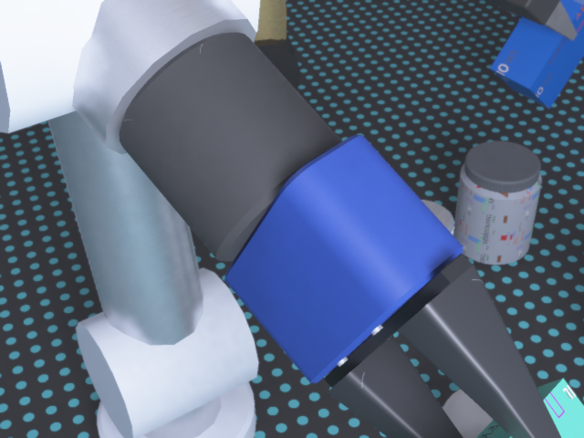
[INFO] distance from camera to the jar at <497, 202> (cm): 94.7
[INFO] est. distance the jar at <497, 202> to pixel <250, 288> (cm): 60.9
[INFO] camera depth of pixel <226, 409> (cm): 81.4
[INFO] pixel <185, 411> depth (cm): 75.0
[INFO] distance from camera to pixel <464, 406> (cm): 76.2
[INFO] pixel <131, 119>-pixel <380, 132> closer to camera: pixel <131, 119>
[INFO] spatial distance pixel <226, 409> to pixel <131, 119> (cm): 49.6
